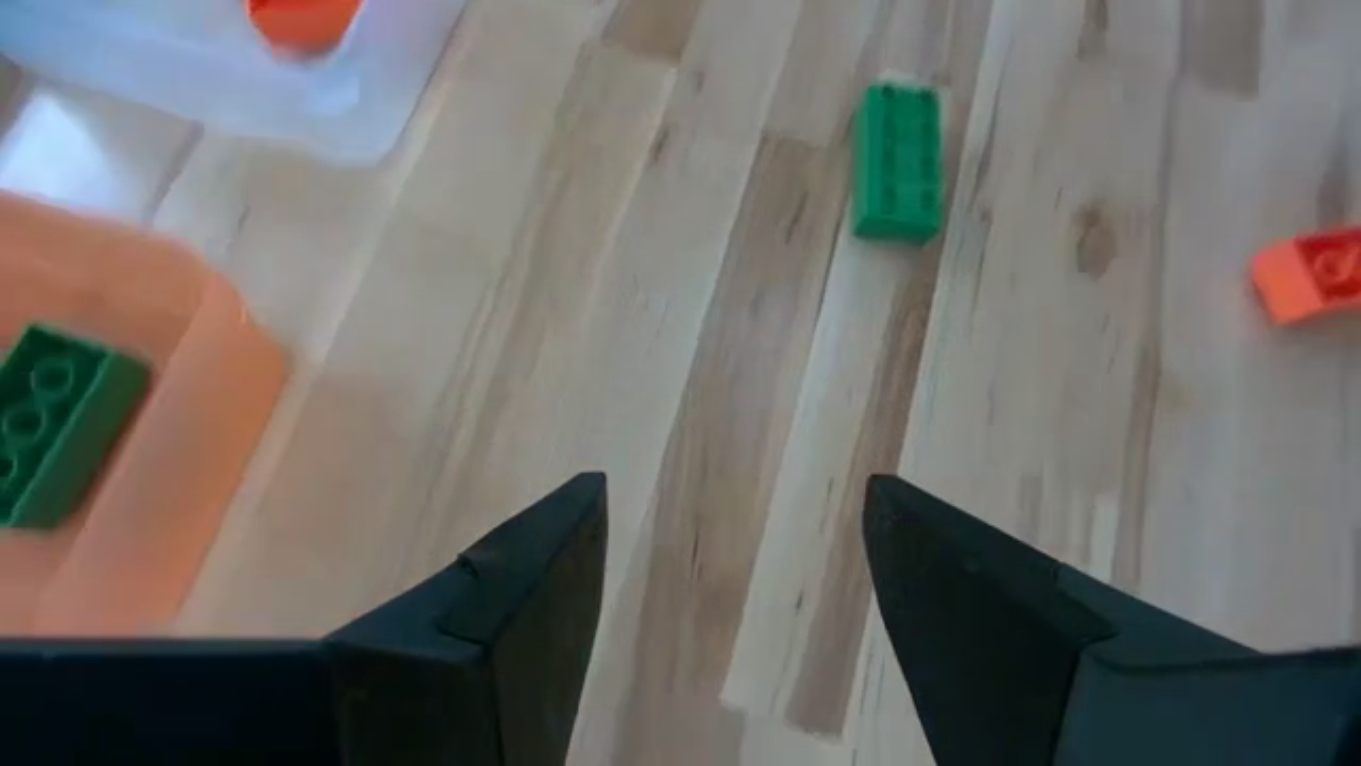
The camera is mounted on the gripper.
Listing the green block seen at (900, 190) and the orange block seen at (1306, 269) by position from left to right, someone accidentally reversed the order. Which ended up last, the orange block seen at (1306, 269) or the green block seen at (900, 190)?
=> the green block
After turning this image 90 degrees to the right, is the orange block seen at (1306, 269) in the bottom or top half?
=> bottom
